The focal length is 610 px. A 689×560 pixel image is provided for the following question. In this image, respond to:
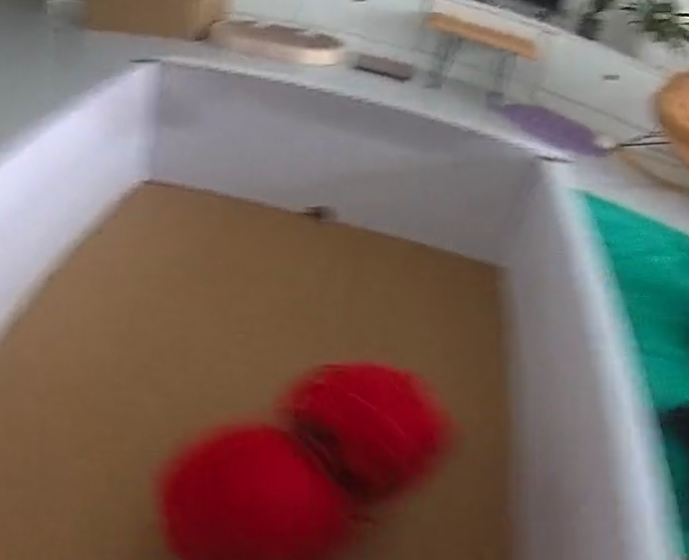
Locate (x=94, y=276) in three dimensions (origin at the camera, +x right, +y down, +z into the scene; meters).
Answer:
(-0.150, -0.007, 0.350)

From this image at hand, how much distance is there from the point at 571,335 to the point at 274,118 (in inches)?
10.48

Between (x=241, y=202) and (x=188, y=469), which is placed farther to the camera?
(x=241, y=202)

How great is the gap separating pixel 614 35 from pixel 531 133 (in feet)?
2.760

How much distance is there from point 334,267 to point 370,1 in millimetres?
2606

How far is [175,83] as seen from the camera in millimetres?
435

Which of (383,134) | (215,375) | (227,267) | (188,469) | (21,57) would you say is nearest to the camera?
(188,469)

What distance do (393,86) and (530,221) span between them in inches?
87.84

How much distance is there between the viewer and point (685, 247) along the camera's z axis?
0.595m

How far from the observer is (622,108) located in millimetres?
2651

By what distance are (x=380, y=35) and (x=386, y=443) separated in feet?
9.235

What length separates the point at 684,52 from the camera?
8.351 ft

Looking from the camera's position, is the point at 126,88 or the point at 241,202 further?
the point at 241,202

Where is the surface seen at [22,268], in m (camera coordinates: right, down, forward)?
(-0.181, -0.014, 0.315)

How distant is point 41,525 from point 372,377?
0.148 m

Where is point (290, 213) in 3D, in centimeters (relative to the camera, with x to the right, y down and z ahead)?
(-4.0, -5.0, 45.3)

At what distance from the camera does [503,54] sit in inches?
102.96

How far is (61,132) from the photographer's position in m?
0.320

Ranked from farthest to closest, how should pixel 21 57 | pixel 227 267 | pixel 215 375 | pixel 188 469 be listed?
1. pixel 21 57
2. pixel 227 267
3. pixel 215 375
4. pixel 188 469

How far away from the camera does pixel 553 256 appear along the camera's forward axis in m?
0.338

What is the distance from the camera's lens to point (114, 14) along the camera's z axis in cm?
258.9

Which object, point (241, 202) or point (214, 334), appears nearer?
point (214, 334)

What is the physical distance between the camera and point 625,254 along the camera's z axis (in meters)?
0.538
